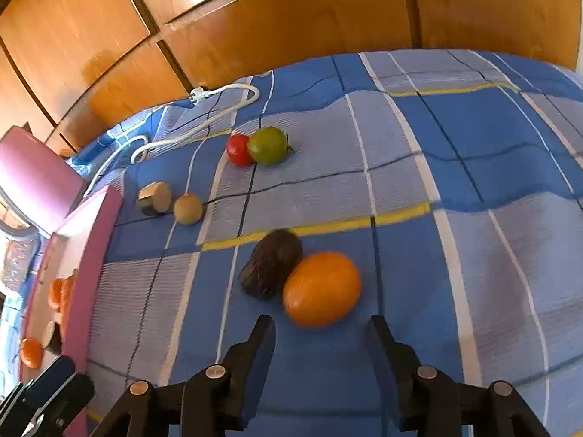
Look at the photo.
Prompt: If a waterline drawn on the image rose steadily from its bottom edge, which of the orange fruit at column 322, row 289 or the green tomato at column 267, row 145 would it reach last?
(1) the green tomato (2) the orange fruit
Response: 1

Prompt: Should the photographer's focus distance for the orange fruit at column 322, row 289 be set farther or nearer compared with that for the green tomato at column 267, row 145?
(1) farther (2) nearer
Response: 2

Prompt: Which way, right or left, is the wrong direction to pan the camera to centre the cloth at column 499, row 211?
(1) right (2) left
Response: 2

